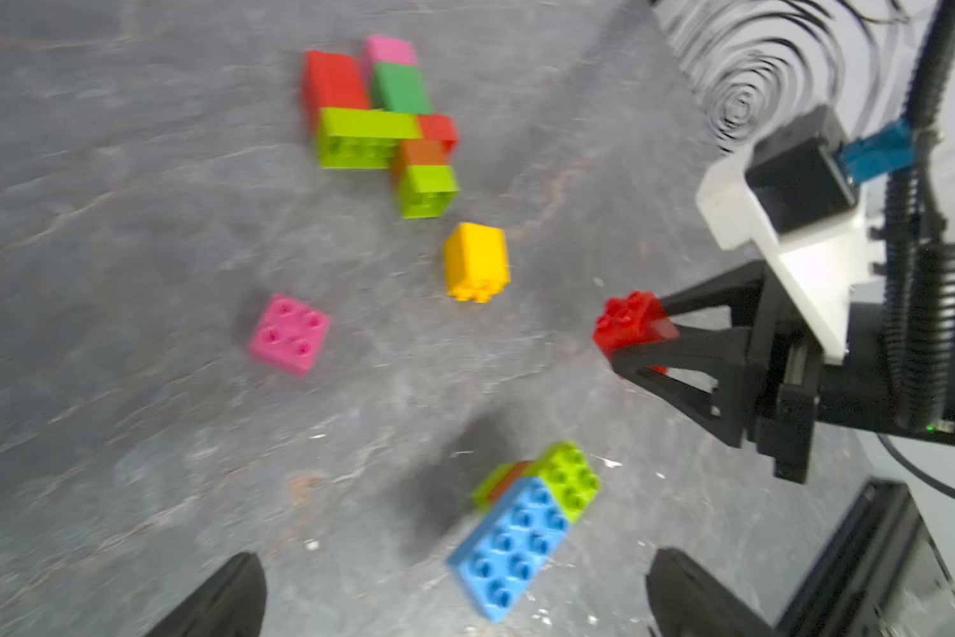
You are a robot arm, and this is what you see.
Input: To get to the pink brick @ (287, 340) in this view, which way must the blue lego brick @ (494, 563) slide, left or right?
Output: left
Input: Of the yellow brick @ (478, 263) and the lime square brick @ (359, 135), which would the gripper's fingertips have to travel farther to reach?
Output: the lime square brick
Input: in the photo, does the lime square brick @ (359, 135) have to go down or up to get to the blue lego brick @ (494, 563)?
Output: down
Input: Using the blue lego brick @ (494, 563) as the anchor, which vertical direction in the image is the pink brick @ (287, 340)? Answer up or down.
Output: up
